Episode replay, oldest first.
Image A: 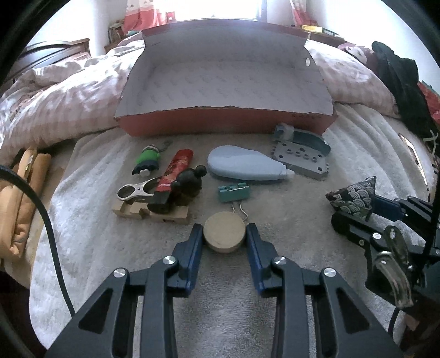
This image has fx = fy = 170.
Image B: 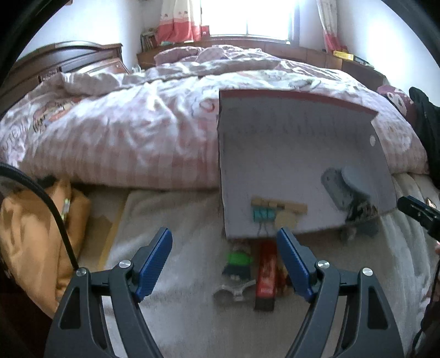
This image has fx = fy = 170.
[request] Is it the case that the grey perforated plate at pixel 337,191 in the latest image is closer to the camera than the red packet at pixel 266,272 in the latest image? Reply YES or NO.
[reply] NO.
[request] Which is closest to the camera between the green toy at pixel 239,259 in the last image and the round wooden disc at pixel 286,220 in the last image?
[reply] The green toy.
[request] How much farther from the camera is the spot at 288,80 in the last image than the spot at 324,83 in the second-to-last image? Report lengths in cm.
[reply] 13.9 centimetres.
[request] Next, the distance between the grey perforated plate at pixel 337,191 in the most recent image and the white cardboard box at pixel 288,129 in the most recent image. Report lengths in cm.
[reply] 12.5 centimetres.
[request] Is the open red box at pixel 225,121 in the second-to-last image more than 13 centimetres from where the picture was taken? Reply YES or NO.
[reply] YES.
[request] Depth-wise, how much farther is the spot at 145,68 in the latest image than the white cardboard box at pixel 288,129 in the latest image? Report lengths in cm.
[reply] 133.1 centimetres.
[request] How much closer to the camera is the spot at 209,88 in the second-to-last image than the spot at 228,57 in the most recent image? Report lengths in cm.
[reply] 49.0 centimetres.
